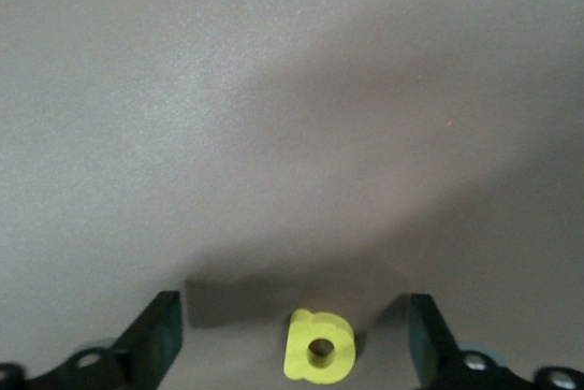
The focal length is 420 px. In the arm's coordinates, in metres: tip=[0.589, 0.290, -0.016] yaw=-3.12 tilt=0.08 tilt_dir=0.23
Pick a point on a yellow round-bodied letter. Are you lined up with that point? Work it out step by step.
Yellow round-bodied letter: pixel (320, 347)
Where the gripper would land: (299, 305)
Error right in the picture ~ 0.009 m
Error up in the picture ~ -0.012 m
Picture right, in the arm's axes = (cos(yaw), sin(yaw)) = (cos(-3.12), sin(-3.12)) = (-1.000, -0.022)
Picture up, in the arm's axes = (-sin(yaw), cos(yaw)) = (0.022, -1.000)
Move = error right * picture right + error up * picture up = 0.009 * (-1.000, -0.022) + (-0.012) * (0.022, -1.000) = (-0.009, 0.012) m
New position = tip + move = (0.589, 0.290) + (-0.009, 0.012) = (0.580, 0.302) m
Length of the move = sqrt((-0.009)**2 + 0.012**2) = 0.015 m
Lined up (within 0.02 m)? 0.015 < 0.02, so yes
